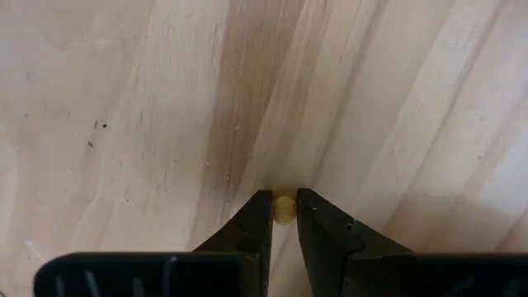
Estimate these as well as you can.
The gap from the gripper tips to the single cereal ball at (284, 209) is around 0.8 centimeters.
